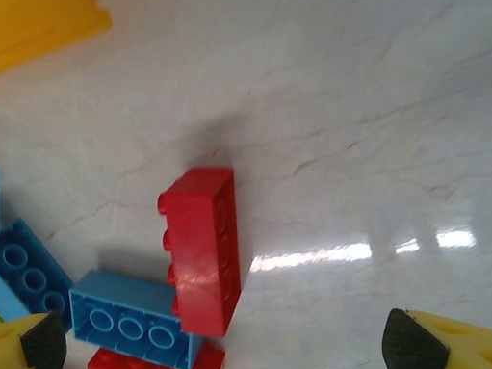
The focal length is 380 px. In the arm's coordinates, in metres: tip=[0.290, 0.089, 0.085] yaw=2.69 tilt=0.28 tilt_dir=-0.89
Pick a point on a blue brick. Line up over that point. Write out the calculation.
Blue brick: pixel (136, 321)
Going straight down, the gripper lands at: (267, 211)
Offset right in the picture ≈ -0.057 m
Offset up in the picture ≈ -0.053 m
Picture right, in the arm's axes = (cos(yaw), sin(yaw)) = (cos(2.69), sin(2.69)) = (-0.900, 0.436)
Picture up, in the arm's axes = (-sin(yaw), cos(yaw)) = (-0.436, -0.900)
Move = offset right · picture right + offset up · picture up = -0.057 · (-0.900, 0.436) + (-0.053) · (-0.436, -0.900) = (0.074, 0.023) m
Target = tip + move = (0.290, 0.089) + (0.074, 0.023) = (0.364, 0.112) m
Distance to move = √(0.074² + 0.023²) = 0.077 m
Lined up to begin with (within 0.02 m)? 0.077 ≥ 0.02, so no
